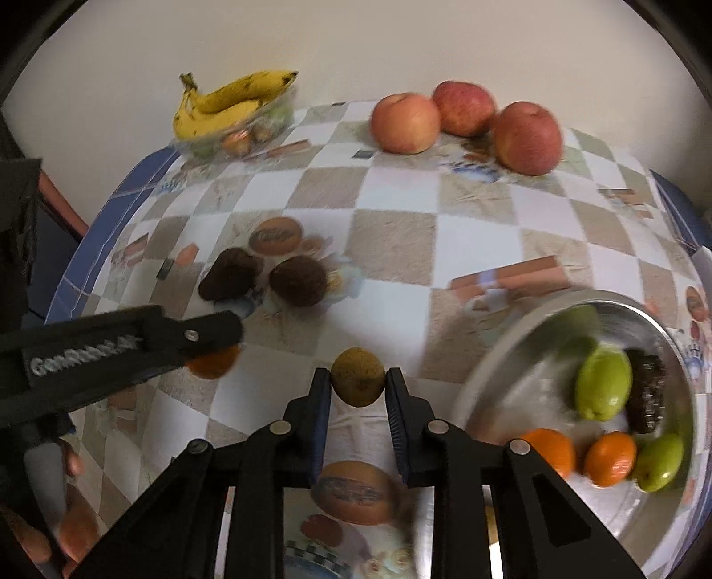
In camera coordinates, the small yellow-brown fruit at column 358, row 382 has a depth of 4.5 in.
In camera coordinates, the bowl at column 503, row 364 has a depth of 4.8 in.
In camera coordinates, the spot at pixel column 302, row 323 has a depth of 7.3 in.
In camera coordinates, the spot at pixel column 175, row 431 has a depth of 6.3 in.
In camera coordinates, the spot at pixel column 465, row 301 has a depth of 6.6 in.
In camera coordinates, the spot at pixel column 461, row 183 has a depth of 8.3 in.
